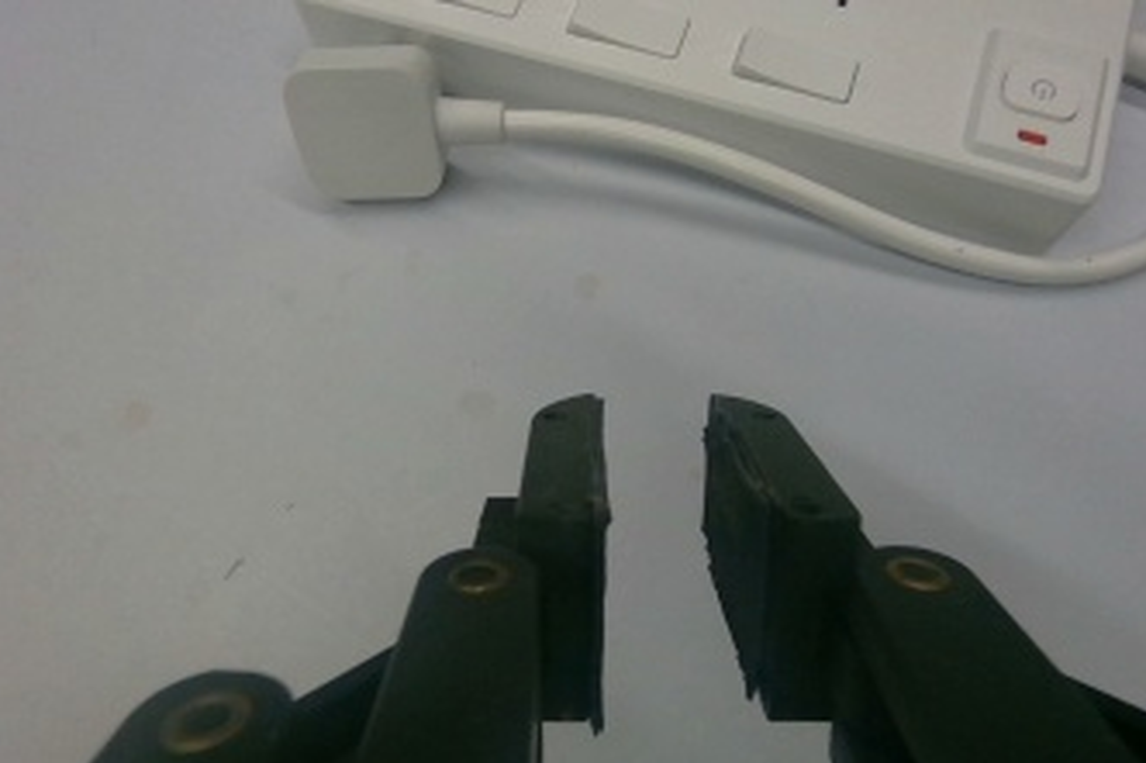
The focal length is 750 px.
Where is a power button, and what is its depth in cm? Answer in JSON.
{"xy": [1040, 88], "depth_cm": 17.9}
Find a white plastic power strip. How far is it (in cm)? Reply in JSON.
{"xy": [919, 105], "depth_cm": 18.2}
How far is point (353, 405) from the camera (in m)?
0.19
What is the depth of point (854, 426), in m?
0.18
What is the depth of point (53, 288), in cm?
20.5
